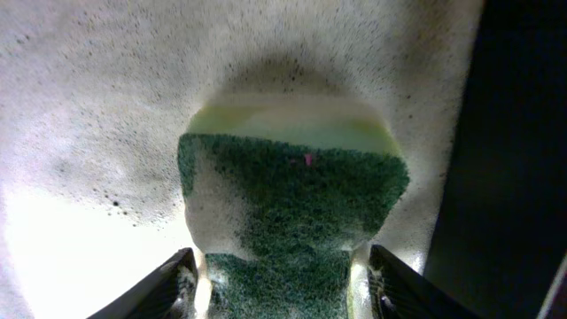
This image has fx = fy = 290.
viewer distance to the spot at column 168, row 81 = 0.087 meters
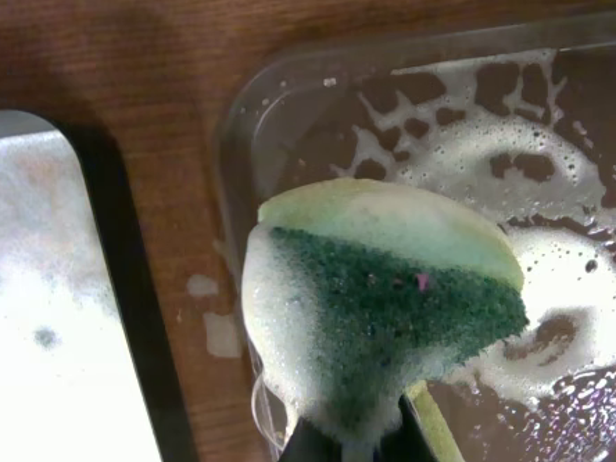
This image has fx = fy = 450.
viewer distance to the spot at column 75, row 79 = 0.224 meters
